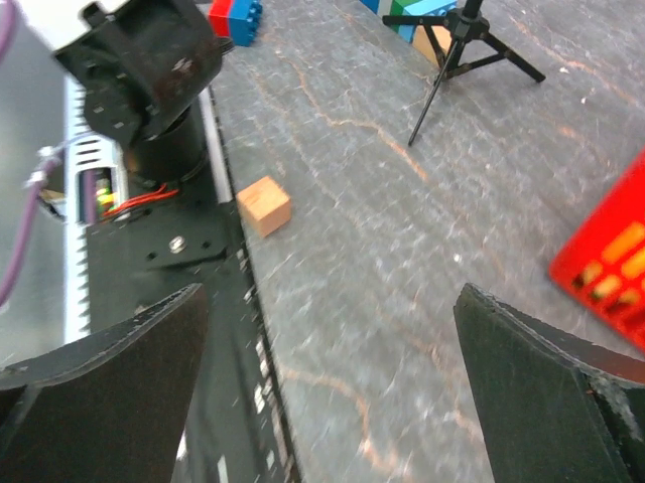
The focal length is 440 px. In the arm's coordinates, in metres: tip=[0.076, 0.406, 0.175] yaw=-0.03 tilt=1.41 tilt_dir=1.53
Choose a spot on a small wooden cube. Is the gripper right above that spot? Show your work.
Small wooden cube: pixel (261, 200)
Going straight down, the gripper lands at: (309, 391)
Error right in the picture ≈ -0.042 m
Error up in the picture ≈ 0.132 m
Picture right, in the arm's axes = (cos(yaw), sin(yaw)) = (cos(-0.03), sin(-0.03)) = (1.000, -0.030)
Picture up, in the arm's axes = (-sin(yaw), cos(yaw)) = (0.030, 1.000)
Move = error right * picture right + error up * picture up = -0.042 * (1.000, -0.030) + 0.132 * (0.030, 1.000) = (-0.038, 0.133) m
New position = tip + move = (0.076, 0.406) + (-0.038, 0.133) = (0.038, 0.539) m
Distance to move = sqrt((-0.038)^2 + 0.133^2) = 0.138 m
Lined up (within 0.02 m)? 0.138 >= 0.02, so no
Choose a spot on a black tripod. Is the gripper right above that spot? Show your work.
Black tripod: pixel (464, 20)
Going straight down, the gripper lands at: (309, 391)
Error right in the picture ≈ 0.128 m
Error up in the picture ≈ 0.317 m
Picture right, in the arm's axes = (cos(yaw), sin(yaw)) = (cos(-0.03), sin(-0.03)) = (1.000, -0.030)
Picture up, in the arm's axes = (-sin(yaw), cos(yaw)) = (0.030, 1.000)
Move = error right * picture right + error up * picture up = 0.128 * (1.000, -0.030) + 0.317 * (0.030, 1.000) = (0.138, 0.313) m
New position = tip + move = (0.076, 0.406) + (0.138, 0.313) = (0.214, 0.719) m
Distance to move = sqrt(0.138^2 + 0.313^2) = 0.342 m
Lined up (within 0.02 m)? 0.342 >= 0.02, so no
